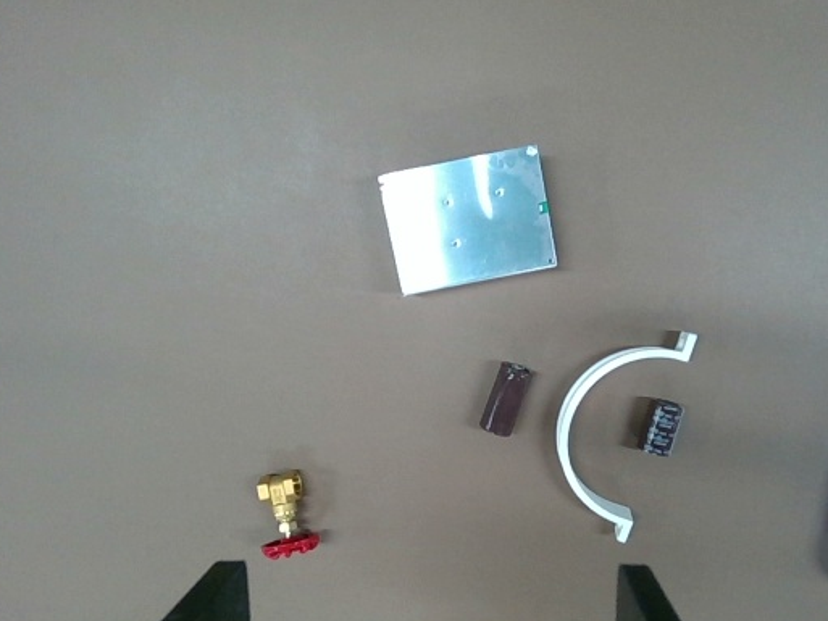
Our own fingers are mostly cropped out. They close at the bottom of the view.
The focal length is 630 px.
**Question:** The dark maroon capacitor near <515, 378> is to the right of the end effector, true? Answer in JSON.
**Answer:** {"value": true}

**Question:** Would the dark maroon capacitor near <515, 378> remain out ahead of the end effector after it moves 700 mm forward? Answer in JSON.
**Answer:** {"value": false}

